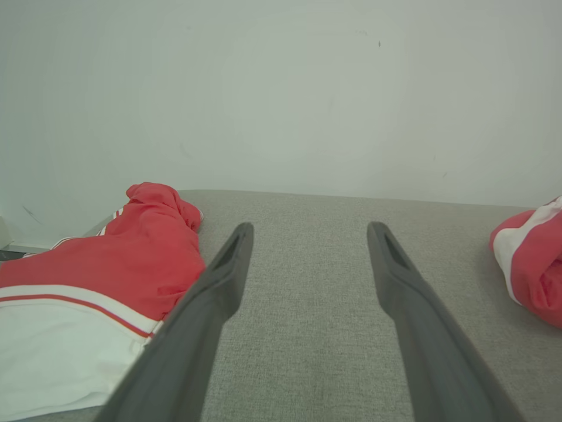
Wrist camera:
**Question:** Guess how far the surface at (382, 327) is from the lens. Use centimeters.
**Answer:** 22.2cm

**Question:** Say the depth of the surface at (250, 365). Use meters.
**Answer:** 0.202m

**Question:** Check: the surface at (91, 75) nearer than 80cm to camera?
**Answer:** yes

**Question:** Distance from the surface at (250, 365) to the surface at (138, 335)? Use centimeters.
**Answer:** 9.1cm

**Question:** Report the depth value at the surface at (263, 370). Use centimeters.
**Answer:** 19.9cm

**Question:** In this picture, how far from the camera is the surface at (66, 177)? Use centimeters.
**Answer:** 71.1cm

